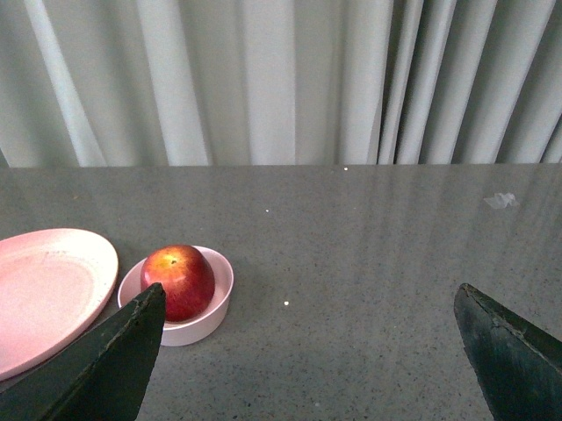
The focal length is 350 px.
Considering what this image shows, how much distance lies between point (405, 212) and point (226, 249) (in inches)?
11.56

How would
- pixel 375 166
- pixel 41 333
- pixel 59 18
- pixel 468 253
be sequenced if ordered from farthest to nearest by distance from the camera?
1. pixel 375 166
2. pixel 59 18
3. pixel 468 253
4. pixel 41 333

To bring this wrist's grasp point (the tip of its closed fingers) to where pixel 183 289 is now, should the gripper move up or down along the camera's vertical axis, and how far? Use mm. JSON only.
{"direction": "down", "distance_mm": 52}

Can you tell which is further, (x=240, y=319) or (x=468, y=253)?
(x=468, y=253)

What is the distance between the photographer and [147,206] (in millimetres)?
591

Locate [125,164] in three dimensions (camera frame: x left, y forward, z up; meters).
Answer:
(0.329, 0.733, 0.106)

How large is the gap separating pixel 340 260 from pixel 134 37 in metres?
0.52

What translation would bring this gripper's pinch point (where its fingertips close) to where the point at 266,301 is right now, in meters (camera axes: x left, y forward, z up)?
(0.025, 0.309, -0.079)

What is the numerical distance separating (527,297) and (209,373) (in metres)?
0.37

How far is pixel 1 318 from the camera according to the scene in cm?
38.5

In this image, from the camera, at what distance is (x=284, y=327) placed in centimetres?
37.8

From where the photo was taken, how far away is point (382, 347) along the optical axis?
35.6 cm

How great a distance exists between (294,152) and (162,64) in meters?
0.29

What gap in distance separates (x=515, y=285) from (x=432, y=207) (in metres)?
0.19

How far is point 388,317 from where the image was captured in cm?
38.9

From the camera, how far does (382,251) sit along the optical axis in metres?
0.48

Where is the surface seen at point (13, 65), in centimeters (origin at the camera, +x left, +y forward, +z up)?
(48.9, 63.3, 27.3)

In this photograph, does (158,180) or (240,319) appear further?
(158,180)

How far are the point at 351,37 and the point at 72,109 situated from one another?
52.6 cm

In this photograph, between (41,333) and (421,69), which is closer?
(41,333)

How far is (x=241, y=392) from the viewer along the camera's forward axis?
318 mm

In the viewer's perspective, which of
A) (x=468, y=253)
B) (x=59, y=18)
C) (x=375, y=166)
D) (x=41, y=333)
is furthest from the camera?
(x=375, y=166)

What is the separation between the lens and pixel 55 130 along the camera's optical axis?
706 millimetres

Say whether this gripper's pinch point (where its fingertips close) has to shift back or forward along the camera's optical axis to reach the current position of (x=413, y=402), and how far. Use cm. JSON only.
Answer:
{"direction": "forward", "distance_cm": 20.9}

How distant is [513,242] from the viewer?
19.69 inches

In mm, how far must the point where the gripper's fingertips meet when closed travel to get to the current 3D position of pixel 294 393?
259

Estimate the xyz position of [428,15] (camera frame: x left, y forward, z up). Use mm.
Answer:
(-233, 550, 317)
